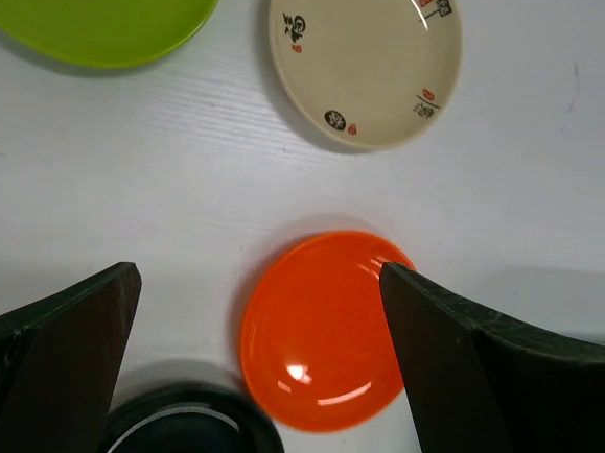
Would shoving the green plate located at <86, 17> leftward bring it closer to the middle of the picture?
=> no
If this photo were cropped to just its right half, would most of the green plate located at <86, 17> survive the crop?
=> no
